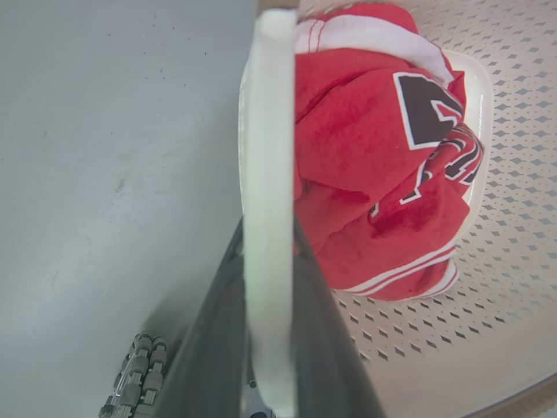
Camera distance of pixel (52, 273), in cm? 38.6 cm
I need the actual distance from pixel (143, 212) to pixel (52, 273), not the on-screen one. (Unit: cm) 15.2 cm
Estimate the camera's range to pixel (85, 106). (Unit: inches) 14.3 in
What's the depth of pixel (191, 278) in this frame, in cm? 43.5 cm
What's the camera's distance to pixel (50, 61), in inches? 13.9 in
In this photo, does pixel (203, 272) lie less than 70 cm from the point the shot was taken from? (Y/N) Y
